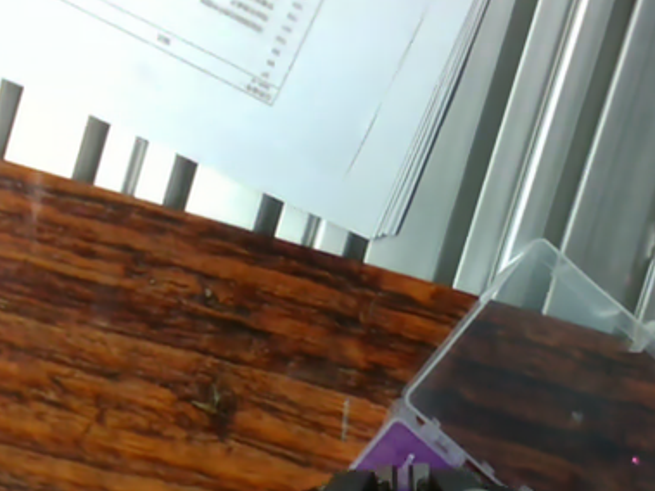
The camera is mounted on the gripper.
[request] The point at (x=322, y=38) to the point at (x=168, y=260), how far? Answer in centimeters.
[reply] 11
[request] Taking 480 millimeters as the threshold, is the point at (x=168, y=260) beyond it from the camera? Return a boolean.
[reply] False
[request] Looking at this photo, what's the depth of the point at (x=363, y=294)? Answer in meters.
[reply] 0.33
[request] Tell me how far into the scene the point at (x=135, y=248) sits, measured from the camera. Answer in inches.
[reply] 14
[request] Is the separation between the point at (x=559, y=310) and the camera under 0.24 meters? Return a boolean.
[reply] False
